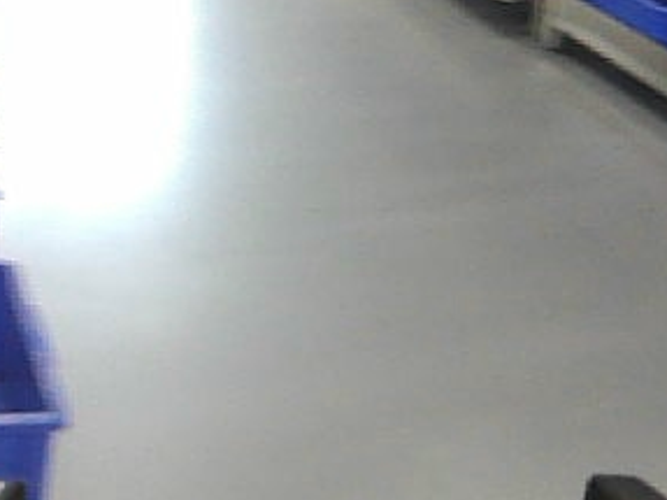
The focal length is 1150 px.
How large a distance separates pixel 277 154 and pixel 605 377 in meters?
1.073

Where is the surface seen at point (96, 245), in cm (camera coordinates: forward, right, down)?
(235.3, -48.6, -1.0)

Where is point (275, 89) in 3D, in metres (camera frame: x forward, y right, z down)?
(3.080, -0.156, -0.429)

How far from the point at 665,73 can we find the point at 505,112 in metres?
0.408

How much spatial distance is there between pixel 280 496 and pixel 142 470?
0.218 metres

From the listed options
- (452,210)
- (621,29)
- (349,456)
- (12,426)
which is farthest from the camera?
(621,29)

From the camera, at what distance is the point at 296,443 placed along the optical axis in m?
1.797

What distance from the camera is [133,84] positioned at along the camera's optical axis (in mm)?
3089

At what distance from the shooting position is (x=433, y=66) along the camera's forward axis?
3242 mm

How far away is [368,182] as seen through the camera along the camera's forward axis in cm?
263.3

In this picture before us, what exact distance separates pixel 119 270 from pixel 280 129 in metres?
0.746

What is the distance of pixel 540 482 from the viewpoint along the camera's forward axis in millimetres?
1740

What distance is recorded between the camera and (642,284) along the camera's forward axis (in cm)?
226.0

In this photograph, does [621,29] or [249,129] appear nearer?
[249,129]

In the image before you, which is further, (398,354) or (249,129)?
(249,129)

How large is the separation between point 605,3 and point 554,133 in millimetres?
515

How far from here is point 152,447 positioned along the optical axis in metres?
1.787

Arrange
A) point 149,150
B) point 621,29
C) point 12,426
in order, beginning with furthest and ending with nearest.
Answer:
point 621,29, point 149,150, point 12,426

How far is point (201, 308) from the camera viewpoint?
215.3 cm

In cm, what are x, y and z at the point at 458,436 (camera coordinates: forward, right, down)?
(182.9, 19.8, 29.5)

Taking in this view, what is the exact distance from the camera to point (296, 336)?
2071 millimetres

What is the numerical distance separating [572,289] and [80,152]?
3.979ft

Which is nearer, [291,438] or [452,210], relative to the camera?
[291,438]
